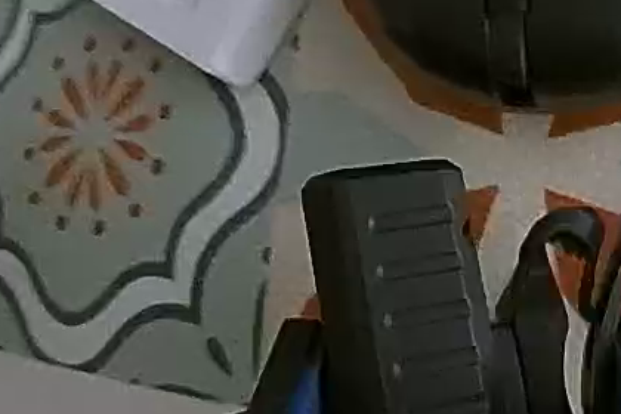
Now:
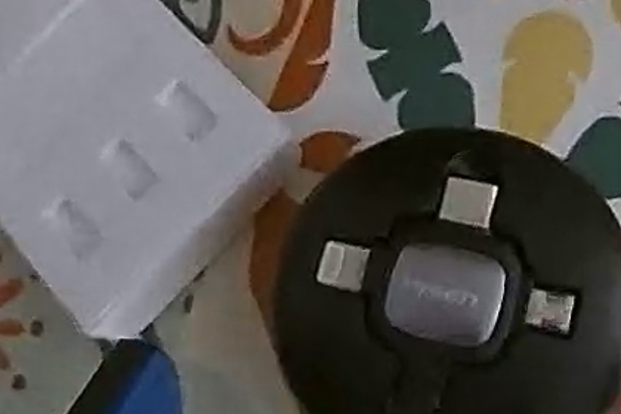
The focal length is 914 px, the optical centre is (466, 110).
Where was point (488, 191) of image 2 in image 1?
out of view
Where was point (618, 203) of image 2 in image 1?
out of view
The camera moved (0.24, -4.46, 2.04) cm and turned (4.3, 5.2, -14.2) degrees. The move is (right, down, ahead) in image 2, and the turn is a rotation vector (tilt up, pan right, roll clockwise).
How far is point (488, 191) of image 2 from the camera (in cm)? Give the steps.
In image 1: out of view, so can't triangulate
Depth by eye ≈ 13.1 cm
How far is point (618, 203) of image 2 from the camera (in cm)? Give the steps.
In image 1: out of view, so can't triangulate
Depth by eye ≈ 15.5 cm
